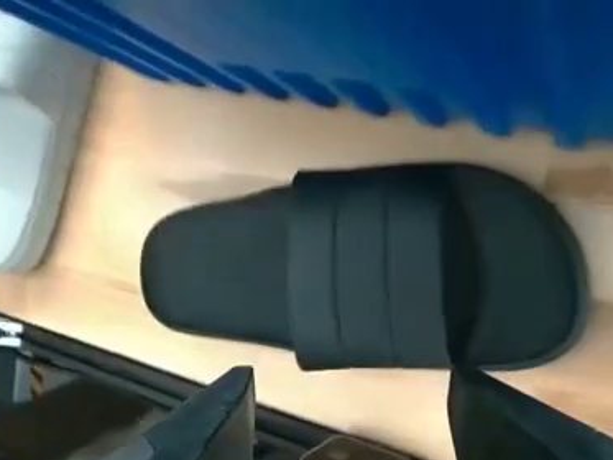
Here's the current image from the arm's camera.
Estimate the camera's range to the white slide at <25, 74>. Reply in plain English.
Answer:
In this image, the depth of the white slide at <25, 74> is roughly 36.2 cm.
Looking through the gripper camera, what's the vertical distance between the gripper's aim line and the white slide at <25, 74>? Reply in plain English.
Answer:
From the hand camera's perspective, the white slide at <25, 74> is offset from the gripper centerline by 7.0 cm up.
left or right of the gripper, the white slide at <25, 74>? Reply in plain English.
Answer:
To center on the white slide at <25, 74>, the arm must translate left.
